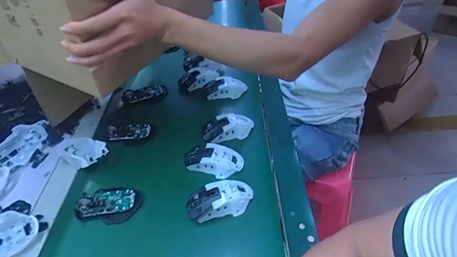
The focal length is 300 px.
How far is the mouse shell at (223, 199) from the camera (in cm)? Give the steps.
Opposite edges: (186, 206), (253, 194)
Physical size: about 12.1 cm
Size in pixels = sqrt((253 - 186)^2 + (206 - 194)^2) = 68 px
Distance = focal length * physical size / size in pixels = 300 * 12.1 / 68 = 53.4 cm
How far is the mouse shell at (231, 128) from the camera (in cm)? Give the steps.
Opposite edges: (203, 131), (254, 124)
Physical size: about 11.1 cm
Size in pixels = sqrt((254 - 203)^2 + (131 - 124)^2) = 51 px
Distance = focal length * physical size / size in pixels = 300 * 11.1 / 51 = 65.3 cm
